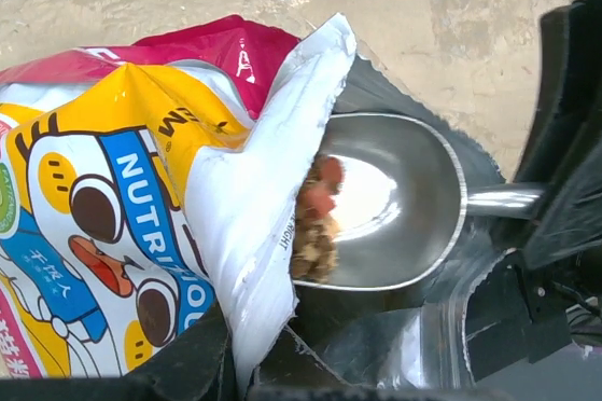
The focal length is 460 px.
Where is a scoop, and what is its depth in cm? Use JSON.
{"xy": [405, 199], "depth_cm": 21.7}
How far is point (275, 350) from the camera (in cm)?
9.0
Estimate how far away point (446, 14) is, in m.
0.482
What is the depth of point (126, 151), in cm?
15.0
